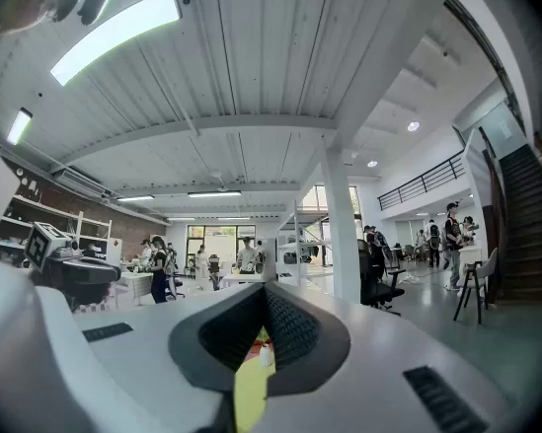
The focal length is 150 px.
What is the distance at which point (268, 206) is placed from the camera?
4.975m

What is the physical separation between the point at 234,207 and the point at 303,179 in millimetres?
2713

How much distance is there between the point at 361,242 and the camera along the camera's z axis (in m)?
1.681

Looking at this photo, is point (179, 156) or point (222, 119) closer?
point (222, 119)

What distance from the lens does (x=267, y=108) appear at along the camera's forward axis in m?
1.495

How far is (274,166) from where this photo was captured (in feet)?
8.990

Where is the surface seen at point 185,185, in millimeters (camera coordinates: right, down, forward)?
(-2097, -740, 3273)

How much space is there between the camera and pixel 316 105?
142.6 cm

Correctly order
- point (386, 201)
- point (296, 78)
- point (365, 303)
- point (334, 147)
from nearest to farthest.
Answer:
1. point (296, 78)
2. point (365, 303)
3. point (334, 147)
4. point (386, 201)

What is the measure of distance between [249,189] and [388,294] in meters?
3.159

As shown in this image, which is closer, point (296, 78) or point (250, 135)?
point (296, 78)

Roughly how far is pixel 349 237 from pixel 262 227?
378.7 centimetres

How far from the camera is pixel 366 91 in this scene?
963 millimetres

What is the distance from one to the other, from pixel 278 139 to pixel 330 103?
87.2 centimetres

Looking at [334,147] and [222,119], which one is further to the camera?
[334,147]

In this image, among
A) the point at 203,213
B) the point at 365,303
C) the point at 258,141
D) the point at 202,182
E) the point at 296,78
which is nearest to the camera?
the point at 296,78

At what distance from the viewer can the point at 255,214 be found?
499.2 cm

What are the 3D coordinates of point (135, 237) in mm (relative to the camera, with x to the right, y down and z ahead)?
(-4634, 757, 4009)

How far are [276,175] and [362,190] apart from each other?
632.3 centimetres

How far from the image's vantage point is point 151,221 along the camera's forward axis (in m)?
4.747

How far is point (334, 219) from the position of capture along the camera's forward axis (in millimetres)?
1753

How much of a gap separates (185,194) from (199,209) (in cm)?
151.2

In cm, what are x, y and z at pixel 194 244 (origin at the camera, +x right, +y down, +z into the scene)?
(-280.8, 104.2, 509.8)
